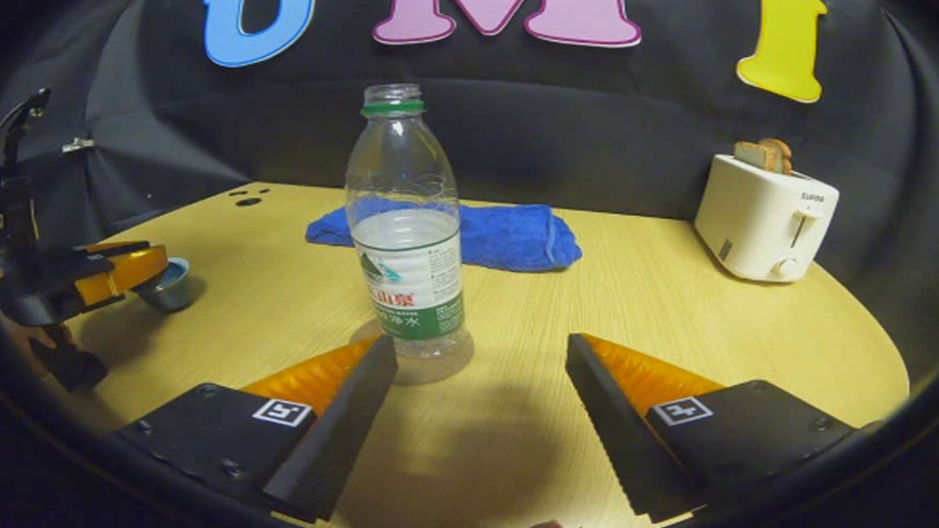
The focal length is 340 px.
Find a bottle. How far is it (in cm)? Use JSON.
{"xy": [400, 181], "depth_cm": 16.7}
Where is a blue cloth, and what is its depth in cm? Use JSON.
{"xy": [515, 238], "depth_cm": 43.5}
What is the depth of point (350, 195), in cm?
17.6
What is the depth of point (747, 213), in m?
0.319
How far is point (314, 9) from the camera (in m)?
0.410
